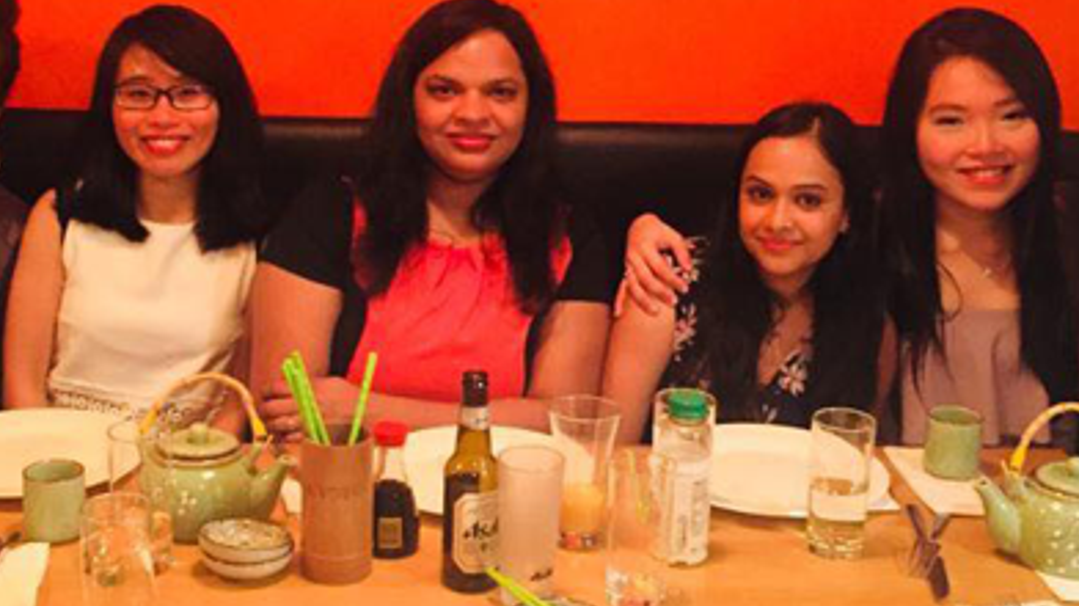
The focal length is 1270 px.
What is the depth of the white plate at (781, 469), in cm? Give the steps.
Endpoints: (710, 468), (888, 479)
Actual size ≈ 24.2 cm
Size in the image = √((888 − 710)² + (479 − 468)²) = 178 px
Depth = focal length × actual size ÷ size in the image = 1270 × 24.2 ÷ 178 = 172.7 cm
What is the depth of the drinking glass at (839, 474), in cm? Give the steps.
Endpoints: (844, 407), (835, 558)
Actual size ≈ 18.0 cm
Size in the image = √((844 − 835)² + (558 − 407)²) = 151 px
Depth = focal length × actual size ÷ size in the image = 1270 × 18.0 ÷ 151 = 151.4 cm
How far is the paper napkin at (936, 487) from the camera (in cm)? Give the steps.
Endpoints: (883, 453), (983, 505)
Actual size ≈ 15.0 cm
Size in the image = √((983 − 883)² + (505 − 453)²) = 113 px
Depth = focal length × actual size ÷ size in the image = 1270 × 15.0 ÷ 113 = 168.6 cm
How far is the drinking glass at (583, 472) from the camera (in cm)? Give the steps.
Endpoints: (583, 394), (592, 548)
Actual size ≈ 18.3 cm
Size in the image = √((592 − 583)² + (548 − 394)²) = 154 px
Depth = focal length × actual size ÷ size in the image = 1270 × 18.3 ÷ 154 = 150.9 cm
